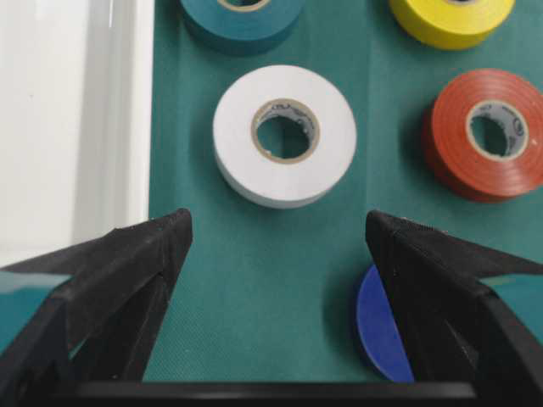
How distant is the surface at (237, 247) from the surface at (247, 291) in cm?
2.3 cm
Guess how far the surface at (247, 291) is from the lens. (Unit: cm)
27.9 cm
how far between the surface at (173, 80) and the surface at (28, 298)
(Unit: cm)
22.5 cm
Of the two, the surface at (173, 80) and the surface at (28, 298), which one is farther back?
the surface at (173, 80)
